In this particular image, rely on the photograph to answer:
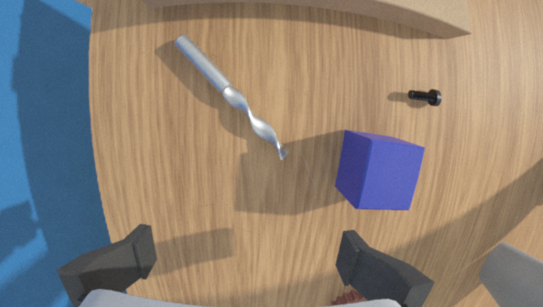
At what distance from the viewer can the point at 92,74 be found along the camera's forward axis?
0.401ft

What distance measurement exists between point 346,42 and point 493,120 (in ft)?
0.52

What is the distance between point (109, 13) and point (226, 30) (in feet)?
0.26

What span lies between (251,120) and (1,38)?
1.446 feet

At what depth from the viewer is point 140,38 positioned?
12.2 centimetres

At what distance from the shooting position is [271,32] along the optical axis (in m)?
0.13

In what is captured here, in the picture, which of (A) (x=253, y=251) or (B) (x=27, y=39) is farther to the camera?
(B) (x=27, y=39)

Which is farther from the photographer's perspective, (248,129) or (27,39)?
(27,39)

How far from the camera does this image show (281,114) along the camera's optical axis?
0.458 feet

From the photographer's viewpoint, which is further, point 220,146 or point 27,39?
point 27,39

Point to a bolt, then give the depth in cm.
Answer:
(429,97), 13.6 cm

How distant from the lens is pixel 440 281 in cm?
18.8

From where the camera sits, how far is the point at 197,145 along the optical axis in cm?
13.9

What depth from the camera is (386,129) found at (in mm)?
147

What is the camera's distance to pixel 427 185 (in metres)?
0.16

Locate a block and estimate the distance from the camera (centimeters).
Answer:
(378, 170), 11.4 centimeters

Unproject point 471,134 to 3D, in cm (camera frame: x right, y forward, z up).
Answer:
(16.3, 15.5, 1.6)

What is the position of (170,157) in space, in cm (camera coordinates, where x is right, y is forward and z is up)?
(-6.0, 13.9, -0.3)

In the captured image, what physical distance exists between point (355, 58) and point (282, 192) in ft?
0.31
